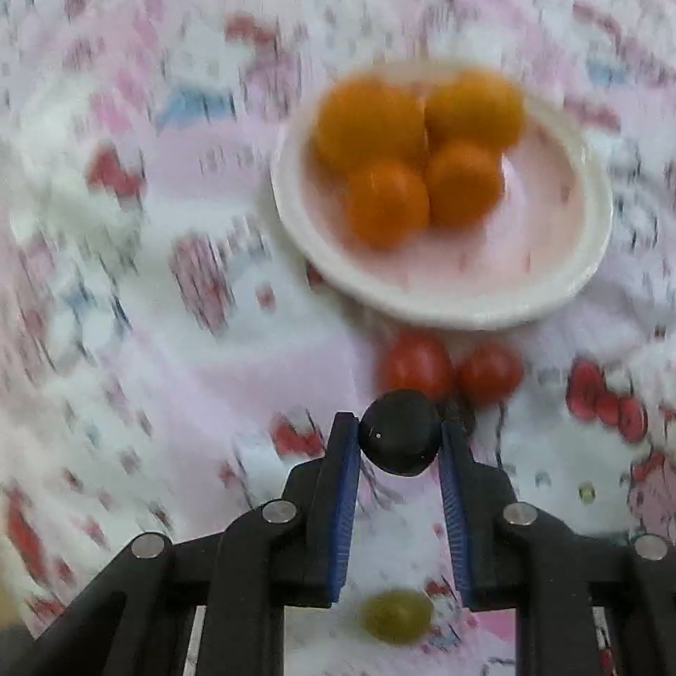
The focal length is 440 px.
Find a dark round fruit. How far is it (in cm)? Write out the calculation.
Pixel: (400, 432)
Edge pixels: (378, 467), (425, 396)
Size in pixels = √((425 − 378)² + (467 − 396)²) = 85 px
Physical size ≈ 2.3 cm
Distance from the camera = focal length × physical size ÷ size in pixels = 440 × 2.3 ÷ 85 = 11.9 cm
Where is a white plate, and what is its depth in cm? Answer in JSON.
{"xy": [578, 262], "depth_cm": 23.3}
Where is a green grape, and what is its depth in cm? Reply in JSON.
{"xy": [397, 616], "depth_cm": 17.2}
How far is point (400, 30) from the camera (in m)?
0.295
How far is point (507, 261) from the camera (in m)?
0.253
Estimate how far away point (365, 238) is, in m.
0.243
